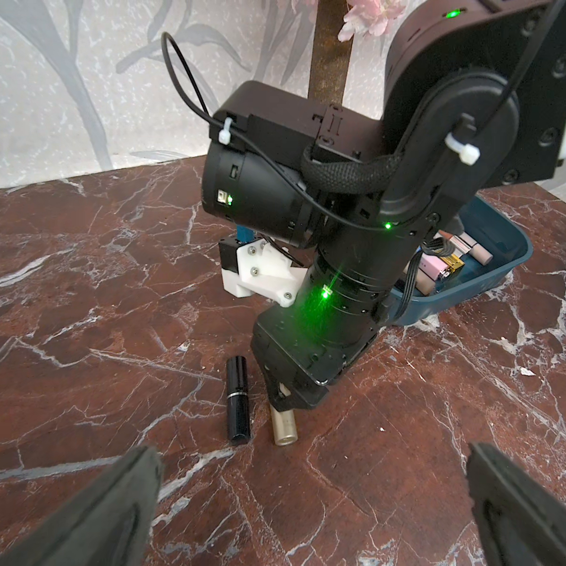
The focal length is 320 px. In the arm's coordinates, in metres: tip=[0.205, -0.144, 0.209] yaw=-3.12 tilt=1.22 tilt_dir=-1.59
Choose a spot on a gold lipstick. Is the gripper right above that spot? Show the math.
Gold lipstick: at (283, 428)
Going straight down, the gripper lands at: (280, 544)
Offset right in the picture ≈ -0.002 m
Offset up in the picture ≈ 0.076 m
Picture right, in the arm's axes = (cos(yaw), sin(yaw)) = (cos(-3.12), sin(-3.12)) = (-1.000, -0.022)
Picture up, in the arm's axes = (-sin(yaw), cos(yaw)) = (0.022, -1.000)
Move = offset right × picture right + offset up × picture up = -0.002 × (-1.000, -0.022) + 0.076 × (0.022, -1.000) = (0.004, -0.076) m
Goal = tip + move = (0.205, -0.144) + (0.004, -0.076) = (0.209, -0.220) m
Length of the move = √(0.004² + (-0.076)²) = 0.076 m
Lined up (within 0.02 m)? 0.076 ≥ 0.02, so no
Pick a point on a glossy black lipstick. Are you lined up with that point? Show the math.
Glossy black lipstick: at (238, 399)
Going straight down, the gripper lands at: (280, 544)
Offset right in the picture ≈ -0.045 m
Offset up in the picture ≈ 0.097 m
Picture right, in the arm's axes = (cos(yaw), sin(yaw)) = (cos(-3.12), sin(-3.12)) = (-1.000, -0.022)
Picture up, in the arm's axes = (-sin(yaw), cos(yaw)) = (0.022, -1.000)
Move = offset right × picture right + offset up × picture up = -0.045 × (-1.000, -0.022) + 0.097 × (0.022, -1.000) = (0.047, -0.096) m
Goal = tip + move = (0.205, -0.144) + (0.047, -0.096) = (0.252, -0.240) m
Length of the move = √(0.047² + (-0.096)²) = 0.107 m
Lined up (within 0.02 m)? 0.107 ≥ 0.02, so no
